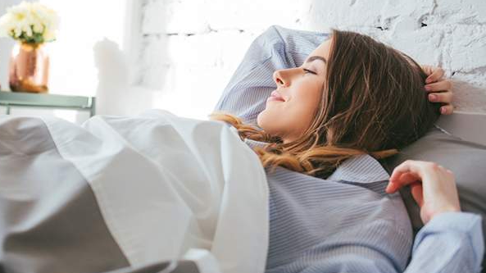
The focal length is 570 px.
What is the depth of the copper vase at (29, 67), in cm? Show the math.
Endpoints: (29, 43), (29, 92)
Real size ≈ 19.9 cm
Size in the image = 92 - 43 = 49 px
Depth = focal length * real size / size in the image = 570 * 19.9 / 49 = 231.5 cm
